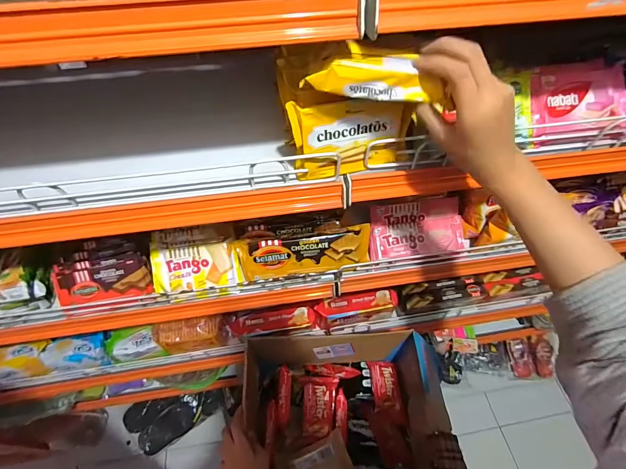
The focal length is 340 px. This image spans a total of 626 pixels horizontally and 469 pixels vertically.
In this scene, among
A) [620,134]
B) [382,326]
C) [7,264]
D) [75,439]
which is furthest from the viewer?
[75,439]

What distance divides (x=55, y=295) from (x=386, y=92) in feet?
1.966

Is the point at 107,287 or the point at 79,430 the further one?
the point at 79,430

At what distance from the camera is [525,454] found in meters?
1.176

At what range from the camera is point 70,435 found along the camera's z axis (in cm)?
101.1

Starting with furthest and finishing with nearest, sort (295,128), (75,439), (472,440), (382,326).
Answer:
(472,440) > (75,439) > (382,326) > (295,128)

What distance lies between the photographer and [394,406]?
73.9cm

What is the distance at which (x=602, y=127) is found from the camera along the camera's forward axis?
1.369 ft

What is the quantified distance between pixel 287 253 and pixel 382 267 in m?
0.177

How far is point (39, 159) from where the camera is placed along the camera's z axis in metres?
0.898

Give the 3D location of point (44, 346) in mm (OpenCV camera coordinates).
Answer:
(-602, 251, 754)

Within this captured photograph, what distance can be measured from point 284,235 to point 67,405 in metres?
0.812

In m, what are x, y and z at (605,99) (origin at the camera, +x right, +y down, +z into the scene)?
(0.379, -0.174, 0.435)

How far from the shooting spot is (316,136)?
36.5cm

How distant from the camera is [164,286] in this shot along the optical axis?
0.564m

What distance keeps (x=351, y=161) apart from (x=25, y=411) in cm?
107.5

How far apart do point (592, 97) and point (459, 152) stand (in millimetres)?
272

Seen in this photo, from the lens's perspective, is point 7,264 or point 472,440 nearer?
point 7,264

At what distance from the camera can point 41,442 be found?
984mm

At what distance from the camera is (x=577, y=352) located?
0.323 meters

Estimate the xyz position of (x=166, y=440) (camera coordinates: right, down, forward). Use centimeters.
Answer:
(-48.3, 67.7, 110.9)

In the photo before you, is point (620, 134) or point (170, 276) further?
point (170, 276)

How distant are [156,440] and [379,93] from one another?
1.266 meters
